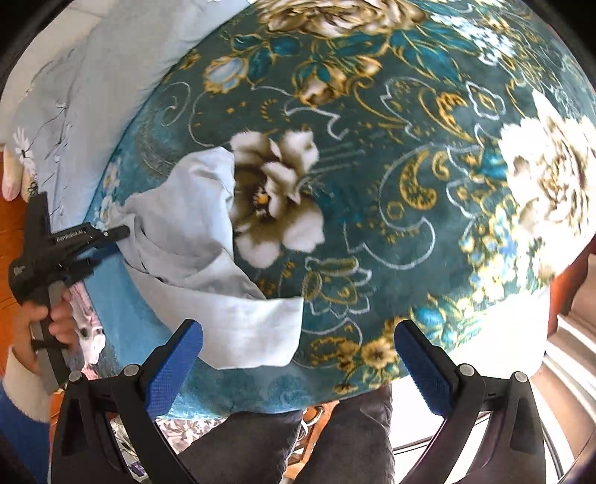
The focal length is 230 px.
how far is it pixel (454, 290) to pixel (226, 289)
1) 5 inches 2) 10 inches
2

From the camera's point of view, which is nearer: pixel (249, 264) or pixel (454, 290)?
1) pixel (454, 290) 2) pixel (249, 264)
1

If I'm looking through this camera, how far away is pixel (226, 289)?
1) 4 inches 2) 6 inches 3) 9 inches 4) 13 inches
3

